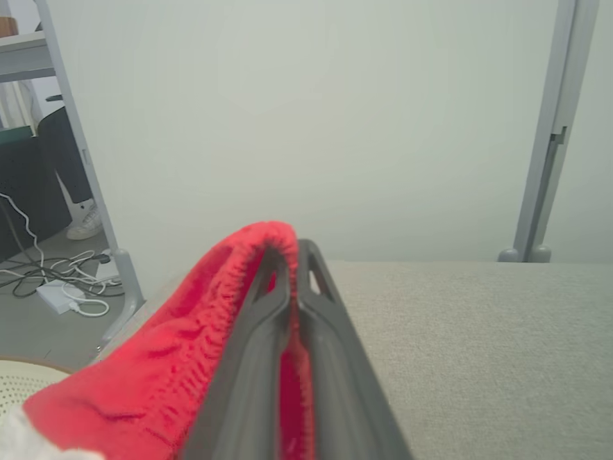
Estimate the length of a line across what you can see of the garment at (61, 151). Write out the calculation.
True span ~ 40.1 cm
Edges: (49, 114), (78, 203)
Span in the image = sqrt((78 - 49)**2 + (203 - 114)**2) = 94 px
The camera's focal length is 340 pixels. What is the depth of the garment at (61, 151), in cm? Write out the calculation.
Depth = focal length * true span / span in the image = 340 * 40.1 / 94 = 145.0 cm
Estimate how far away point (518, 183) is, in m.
0.692
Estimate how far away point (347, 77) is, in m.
0.655
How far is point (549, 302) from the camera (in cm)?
37.7
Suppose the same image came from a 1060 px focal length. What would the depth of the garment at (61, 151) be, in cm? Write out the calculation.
Depth = focal length * true span / span in the image = 1060 * 40.1 / 94 = 452.2 cm
